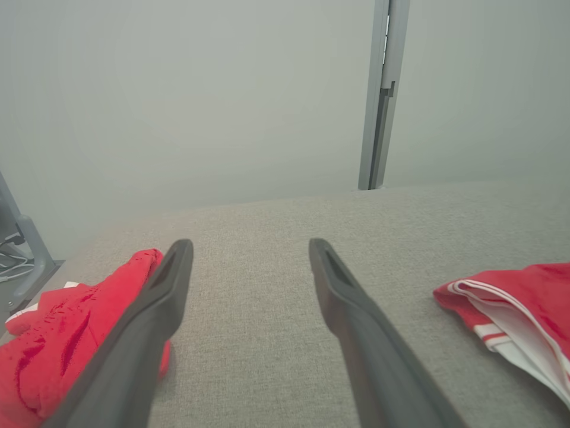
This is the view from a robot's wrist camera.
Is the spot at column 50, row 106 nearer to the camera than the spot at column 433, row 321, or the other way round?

spot at column 433, row 321

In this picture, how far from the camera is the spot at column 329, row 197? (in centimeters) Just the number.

47.5

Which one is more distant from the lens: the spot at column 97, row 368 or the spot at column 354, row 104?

spot at column 354, row 104

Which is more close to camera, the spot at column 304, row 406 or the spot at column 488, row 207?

spot at column 304, row 406

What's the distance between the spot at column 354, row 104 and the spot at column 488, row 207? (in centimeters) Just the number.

40.1

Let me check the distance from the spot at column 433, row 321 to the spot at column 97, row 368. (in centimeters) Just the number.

24.5

